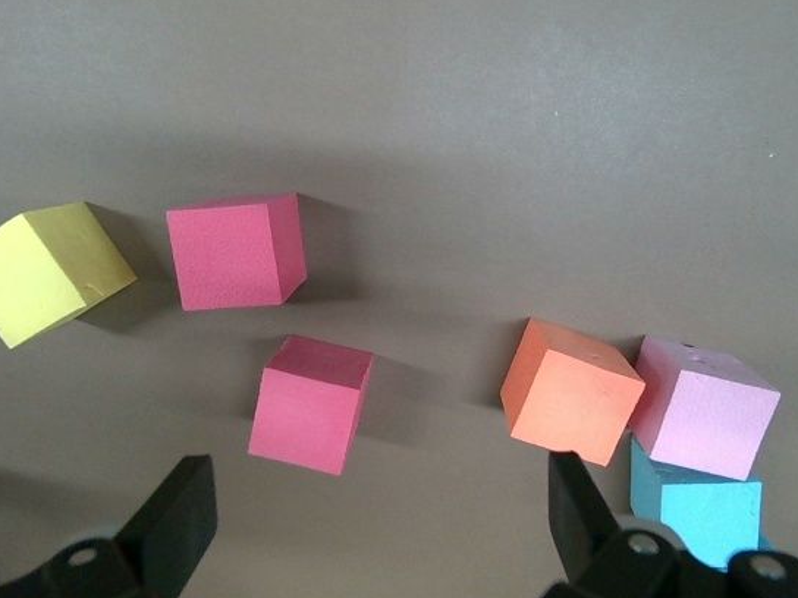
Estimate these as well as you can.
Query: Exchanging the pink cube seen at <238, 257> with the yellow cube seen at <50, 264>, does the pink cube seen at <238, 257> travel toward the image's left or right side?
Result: Left.
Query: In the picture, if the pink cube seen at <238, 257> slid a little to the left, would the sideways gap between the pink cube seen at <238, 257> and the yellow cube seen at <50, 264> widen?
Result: No.
